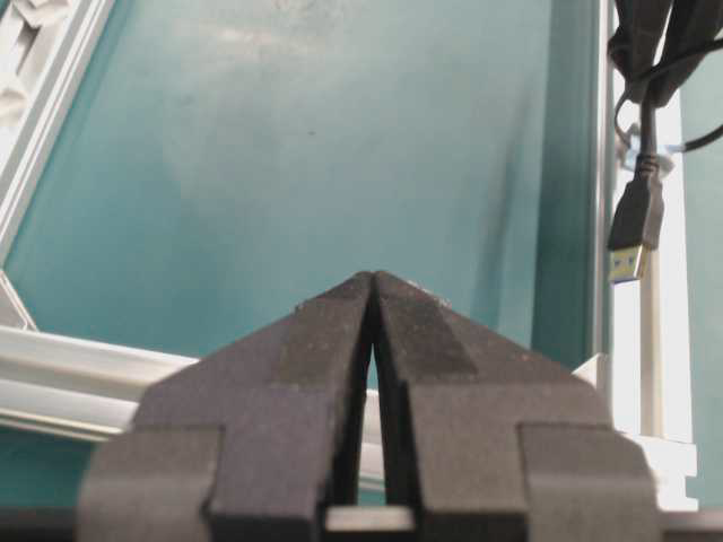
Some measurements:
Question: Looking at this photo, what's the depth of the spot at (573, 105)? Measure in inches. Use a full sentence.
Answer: The spot at (573, 105) appears at a camera distance of 13.6 in.

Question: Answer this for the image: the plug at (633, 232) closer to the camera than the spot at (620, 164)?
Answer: yep

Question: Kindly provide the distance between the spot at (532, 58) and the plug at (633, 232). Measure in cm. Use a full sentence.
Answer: The plug at (633, 232) lies at a distance from the spot at (532, 58) of about 14.2 cm.

